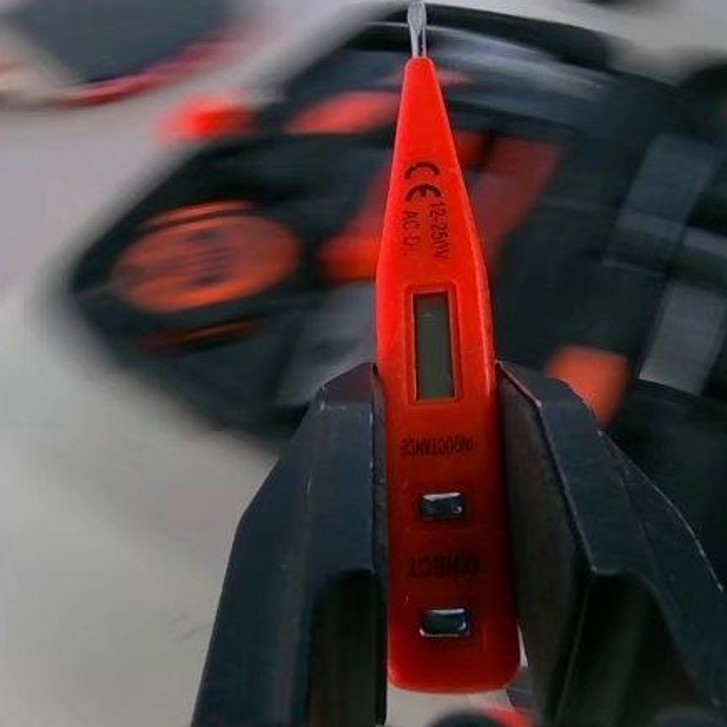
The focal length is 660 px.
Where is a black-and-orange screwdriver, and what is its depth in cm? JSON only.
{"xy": [452, 622], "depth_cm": 8.0}
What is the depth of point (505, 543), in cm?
8.1
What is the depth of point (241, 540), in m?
0.063
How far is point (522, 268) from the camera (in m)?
0.208
